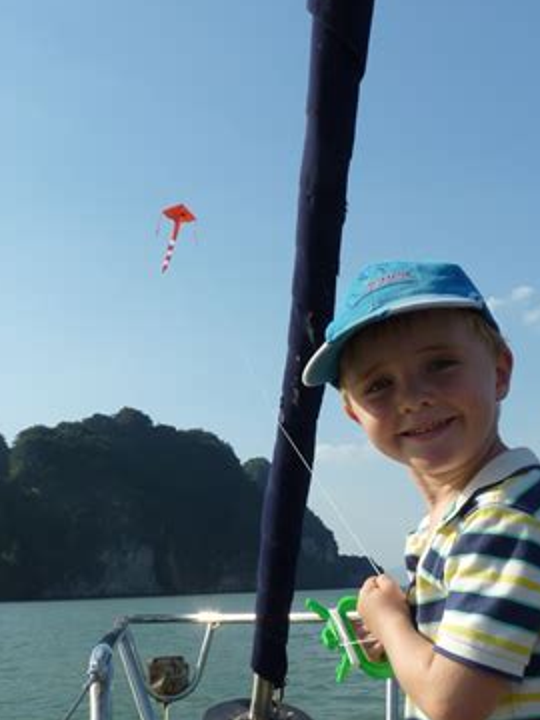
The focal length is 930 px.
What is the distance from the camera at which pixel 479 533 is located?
1.05 meters

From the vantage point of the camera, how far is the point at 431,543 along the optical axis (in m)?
1.19

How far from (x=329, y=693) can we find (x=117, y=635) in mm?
14827

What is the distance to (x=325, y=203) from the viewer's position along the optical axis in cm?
159

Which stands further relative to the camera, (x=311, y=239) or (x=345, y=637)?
(x=311, y=239)

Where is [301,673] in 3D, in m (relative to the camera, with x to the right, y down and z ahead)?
(0.67, 6.78, 19.75)

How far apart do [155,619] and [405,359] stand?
208 cm

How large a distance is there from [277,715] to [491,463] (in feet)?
4.71

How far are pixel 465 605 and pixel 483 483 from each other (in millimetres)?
165

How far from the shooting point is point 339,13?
4.78ft

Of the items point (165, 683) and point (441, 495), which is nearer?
point (441, 495)

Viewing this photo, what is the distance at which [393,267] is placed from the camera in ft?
4.04

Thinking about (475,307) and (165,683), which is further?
(165,683)

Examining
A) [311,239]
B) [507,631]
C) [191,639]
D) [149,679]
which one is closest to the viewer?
[507,631]

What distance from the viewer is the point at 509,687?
3.28 feet

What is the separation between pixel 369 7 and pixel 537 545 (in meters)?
0.88

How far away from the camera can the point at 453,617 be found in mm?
1023

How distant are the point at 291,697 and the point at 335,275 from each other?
1473 cm

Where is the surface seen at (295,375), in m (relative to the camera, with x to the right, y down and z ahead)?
(0.05, 0.03, 1.76)

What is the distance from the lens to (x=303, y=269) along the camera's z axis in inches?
65.5

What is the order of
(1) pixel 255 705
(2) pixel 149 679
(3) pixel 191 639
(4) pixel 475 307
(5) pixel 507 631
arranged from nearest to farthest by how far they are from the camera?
(5) pixel 507 631
(4) pixel 475 307
(1) pixel 255 705
(2) pixel 149 679
(3) pixel 191 639

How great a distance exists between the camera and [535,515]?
105 centimetres

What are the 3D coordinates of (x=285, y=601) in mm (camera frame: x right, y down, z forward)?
(33, 540, 2055)
